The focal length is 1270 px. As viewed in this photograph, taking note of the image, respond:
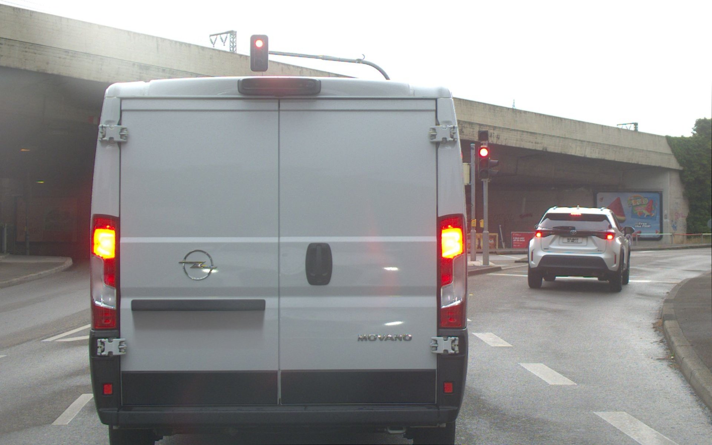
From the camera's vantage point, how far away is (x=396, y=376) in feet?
21.9

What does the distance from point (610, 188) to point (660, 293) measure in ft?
163

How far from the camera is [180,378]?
21.8ft

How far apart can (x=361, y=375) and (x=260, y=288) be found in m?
0.70

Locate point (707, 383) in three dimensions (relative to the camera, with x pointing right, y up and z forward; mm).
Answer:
(3019, -1407, 10833)

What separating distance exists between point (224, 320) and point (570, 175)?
61371 mm

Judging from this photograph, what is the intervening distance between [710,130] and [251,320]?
234ft

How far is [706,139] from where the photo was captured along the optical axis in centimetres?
7306

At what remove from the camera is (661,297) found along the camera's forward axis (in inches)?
876

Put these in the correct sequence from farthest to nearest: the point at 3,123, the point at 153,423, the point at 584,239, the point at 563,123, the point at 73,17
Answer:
the point at 563,123 > the point at 3,123 > the point at 73,17 > the point at 584,239 > the point at 153,423

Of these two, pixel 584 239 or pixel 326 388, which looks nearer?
pixel 326 388

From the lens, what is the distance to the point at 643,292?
75.7ft

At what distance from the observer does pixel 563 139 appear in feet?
199

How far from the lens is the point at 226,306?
667 centimetres

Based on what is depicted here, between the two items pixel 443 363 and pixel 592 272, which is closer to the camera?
pixel 443 363

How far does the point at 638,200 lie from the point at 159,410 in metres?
67.4

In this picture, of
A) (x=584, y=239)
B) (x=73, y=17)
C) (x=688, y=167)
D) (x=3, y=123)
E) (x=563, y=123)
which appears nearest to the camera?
(x=584, y=239)

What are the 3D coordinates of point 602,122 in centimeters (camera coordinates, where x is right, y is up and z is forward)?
(1251, 476, 6383)

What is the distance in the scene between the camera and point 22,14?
120 feet

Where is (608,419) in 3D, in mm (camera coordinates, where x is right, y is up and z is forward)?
(1896, -1489, 9441)

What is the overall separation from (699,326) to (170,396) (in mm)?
10287

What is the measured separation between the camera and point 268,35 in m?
36.0

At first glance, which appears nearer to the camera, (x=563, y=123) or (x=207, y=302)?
(x=207, y=302)
